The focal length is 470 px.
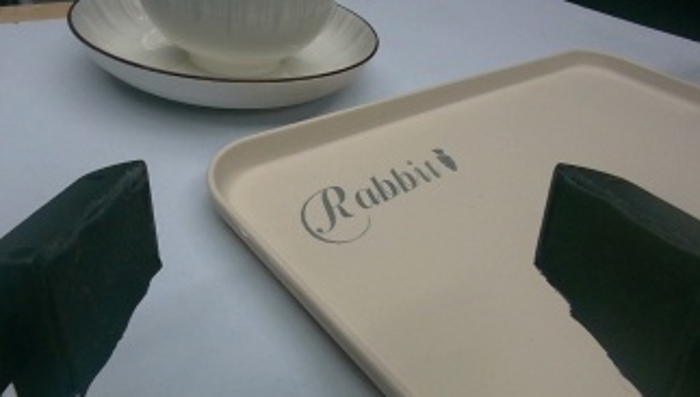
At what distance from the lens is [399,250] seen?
0.187 metres

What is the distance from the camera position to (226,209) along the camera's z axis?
0.172 metres

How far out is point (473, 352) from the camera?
15.3 cm

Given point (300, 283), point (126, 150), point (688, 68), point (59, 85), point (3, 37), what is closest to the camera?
point (300, 283)

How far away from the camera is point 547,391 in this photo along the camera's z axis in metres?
0.147

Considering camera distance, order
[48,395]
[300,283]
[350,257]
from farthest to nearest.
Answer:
[350,257] → [300,283] → [48,395]

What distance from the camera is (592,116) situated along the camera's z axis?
333 millimetres

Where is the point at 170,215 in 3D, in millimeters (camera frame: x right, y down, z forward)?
(-71, 7, 181)

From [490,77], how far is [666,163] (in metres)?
0.117

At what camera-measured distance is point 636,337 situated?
78 millimetres

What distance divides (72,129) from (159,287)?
0.114 metres

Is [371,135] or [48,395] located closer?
[48,395]

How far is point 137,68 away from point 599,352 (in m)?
0.221

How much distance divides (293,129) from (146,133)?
7.3 cm

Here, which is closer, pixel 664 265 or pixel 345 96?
pixel 664 265

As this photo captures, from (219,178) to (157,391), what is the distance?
9.4 centimetres

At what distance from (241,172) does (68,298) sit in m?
0.149

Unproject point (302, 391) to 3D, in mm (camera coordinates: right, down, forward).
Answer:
(-14, 55, 133)

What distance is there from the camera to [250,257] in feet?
0.563

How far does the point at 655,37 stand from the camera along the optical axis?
20.73 inches

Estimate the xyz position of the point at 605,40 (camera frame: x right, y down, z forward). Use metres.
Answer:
(0.258, -0.161, 0.499)

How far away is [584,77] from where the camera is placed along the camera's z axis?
39.6cm

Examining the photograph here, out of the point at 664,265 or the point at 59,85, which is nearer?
the point at 664,265
